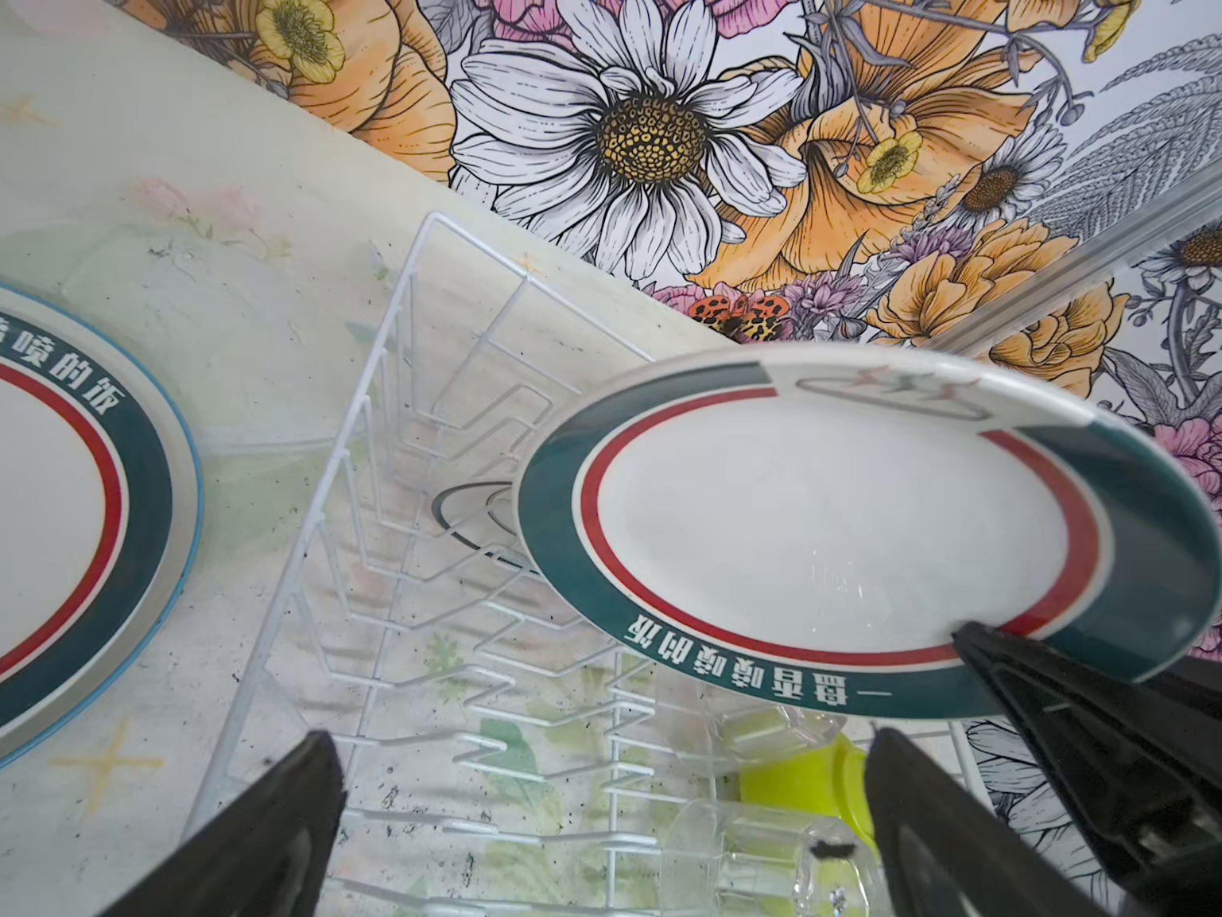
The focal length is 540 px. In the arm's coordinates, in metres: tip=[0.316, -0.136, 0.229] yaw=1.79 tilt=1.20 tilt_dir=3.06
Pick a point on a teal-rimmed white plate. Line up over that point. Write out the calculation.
Teal-rimmed white plate: pixel (777, 508)
Spot straight below the gripper: (303, 842)
Error right in the image ~ 0.078 m
Error up in the image ~ 0.080 m
Image right, in the arm's axes = (cos(yaw), sin(yaw)) = (cos(1.79), sin(1.79)) = (-0.217, 0.976)
Image up, in the arm's axes = (-sin(yaw), cos(yaw)) = (-0.976, -0.217)
Move = error right * image right + error up * image up = 0.078 * (-0.217, 0.976) + 0.080 * (-0.976, -0.217) = (-0.095, 0.059) m
Goal = tip + move = (0.316, -0.136) + (-0.095, 0.059) = (0.221, -0.077) m
Distance to move = sqrt((-0.095)**2 + 0.059**2) = 0.112 m
Lined up before the move (within 0.02 m)? 0.112 >= 0.02, so no
